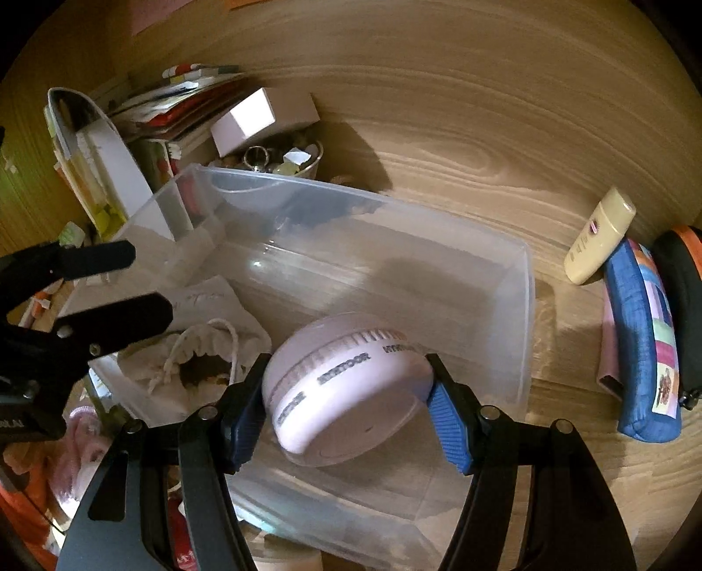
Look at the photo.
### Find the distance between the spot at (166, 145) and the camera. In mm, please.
Around 172mm.

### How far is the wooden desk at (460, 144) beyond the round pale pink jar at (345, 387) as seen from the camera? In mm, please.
That's about 127mm.

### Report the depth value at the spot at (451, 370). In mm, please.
It's about 161mm away.

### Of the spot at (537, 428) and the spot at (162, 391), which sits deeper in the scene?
That would be the spot at (162, 391).

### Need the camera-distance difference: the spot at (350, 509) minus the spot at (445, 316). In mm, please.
Approximately -67mm.

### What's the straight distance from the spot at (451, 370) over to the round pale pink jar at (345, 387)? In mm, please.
Somewhere around 116mm.

